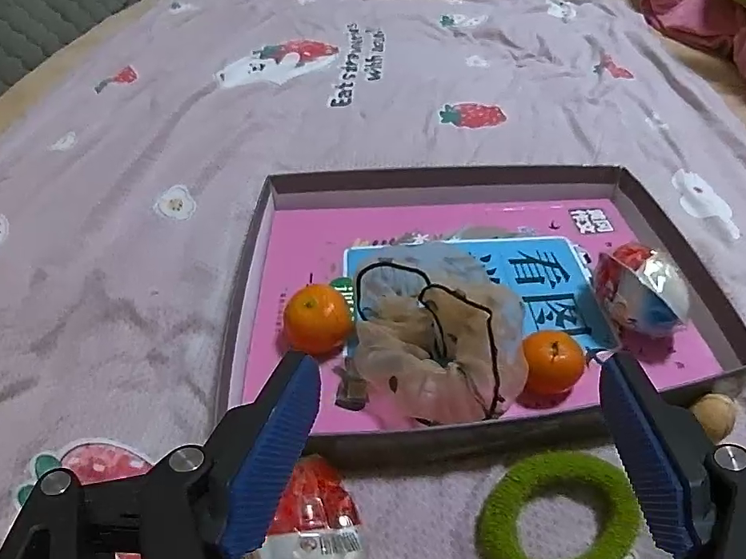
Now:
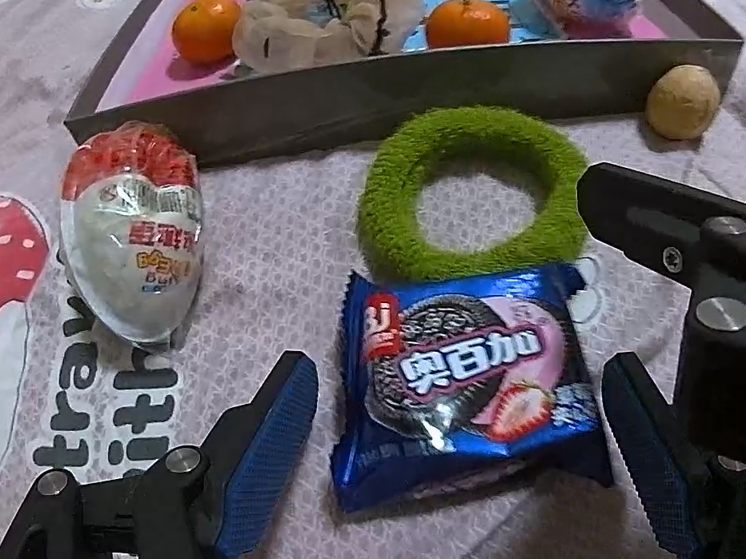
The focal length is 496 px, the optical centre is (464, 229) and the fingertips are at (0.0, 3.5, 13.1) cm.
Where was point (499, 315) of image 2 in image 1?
out of view
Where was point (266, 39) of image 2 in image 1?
[393, 377]
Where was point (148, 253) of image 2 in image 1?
out of view
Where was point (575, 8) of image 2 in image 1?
[633, 326]
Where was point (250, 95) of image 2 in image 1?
[392, 439]
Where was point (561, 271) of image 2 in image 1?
out of view
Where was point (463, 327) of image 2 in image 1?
out of view
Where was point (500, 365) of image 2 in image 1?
out of view
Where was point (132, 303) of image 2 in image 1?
out of view
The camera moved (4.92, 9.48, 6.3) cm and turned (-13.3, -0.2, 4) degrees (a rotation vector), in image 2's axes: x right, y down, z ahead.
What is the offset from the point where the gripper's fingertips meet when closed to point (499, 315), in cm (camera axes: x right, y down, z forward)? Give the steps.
In image 1: out of view, so can't triangulate
Depth by eye ≈ 12.4 cm
Right of the camera = (x - centre x) · depth / focal length = (499 - 464) · 12.4 / 496 = 0.9 cm
Down from the camera = (y - centre y) · depth / focal length = (315 - 229) · 12.4 / 496 = 2.2 cm
Offset = (right, down, depth) - fingertips = (0.9, 2.2, 12.4) - (0.0, 3.5, 13.1) = (0.9, -1.3, -0.7) cm
Between the fingers? maybe
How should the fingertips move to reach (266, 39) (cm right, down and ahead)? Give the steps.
In image 1: (393, 377)
Lens distortion: too large to triangulate
Depth by eye ≈ 18.1 cm
Right of the camera ≈ -8.1 cm
Down from the camera ≈ -7.8 cm
Offset = (right, down, depth) - fingertips = (-8.1, -7.8, 18.1) - (0.0, 3.5, 13.1) = (-8.1, -11.3, 5.0) cm
Between the fingers? no
